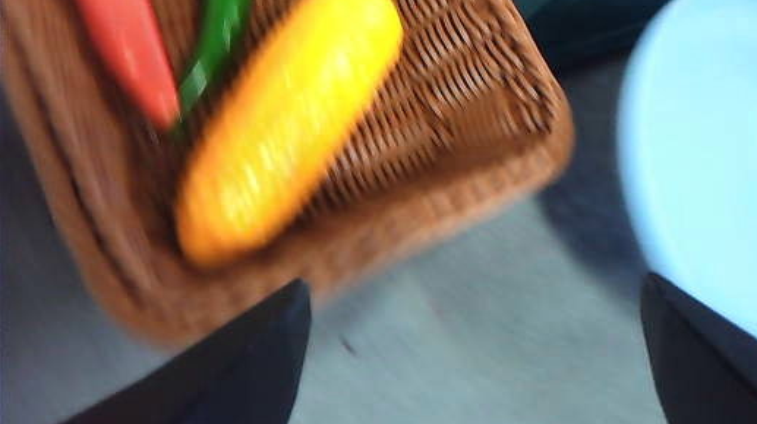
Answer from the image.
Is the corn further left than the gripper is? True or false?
True.
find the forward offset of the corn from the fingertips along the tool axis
14.5 cm.
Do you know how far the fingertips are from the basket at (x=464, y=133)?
20.3 cm.
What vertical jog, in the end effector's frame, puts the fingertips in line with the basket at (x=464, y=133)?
Down: 4.2 cm.
